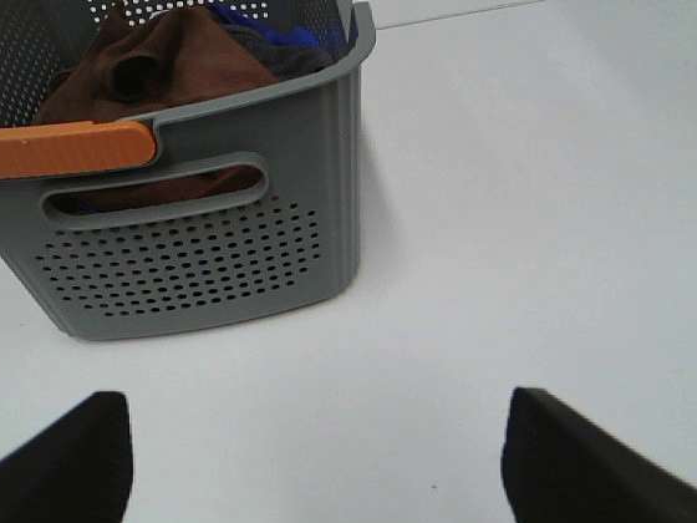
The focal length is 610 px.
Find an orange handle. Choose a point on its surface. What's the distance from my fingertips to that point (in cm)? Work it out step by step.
Where the fingertips would meet: at (315, 433), depth ≈ 12.1 cm
Orange handle: at (32, 146), depth ≈ 29.4 cm
Ahead = object depth - fingertip depth = 29.4 - 12.1 = 17.3 cm
Right of the fingertips ≈ -13.4 cm
Down from the fingertips ≈ -9.1 cm
Distance = √(ahead² + right² + down²) = √(17.3² + (-13.4)² + (-9.1)²) = 23.7 cm
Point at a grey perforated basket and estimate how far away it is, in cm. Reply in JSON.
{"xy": [194, 254], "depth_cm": 37.7}
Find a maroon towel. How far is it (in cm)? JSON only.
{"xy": [162, 61], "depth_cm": 44.0}
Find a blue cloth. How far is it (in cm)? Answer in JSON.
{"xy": [275, 37], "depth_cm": 58.5}
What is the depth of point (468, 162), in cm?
54.3
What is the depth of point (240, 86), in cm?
41.5
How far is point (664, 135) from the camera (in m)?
0.543
